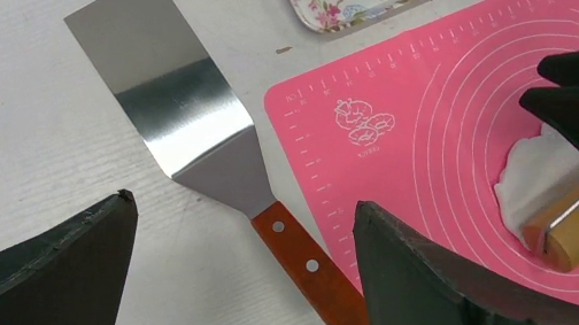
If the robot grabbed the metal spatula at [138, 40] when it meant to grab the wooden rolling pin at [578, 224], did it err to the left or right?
Left.
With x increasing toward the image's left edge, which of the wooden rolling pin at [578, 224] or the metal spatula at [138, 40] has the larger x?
The metal spatula.
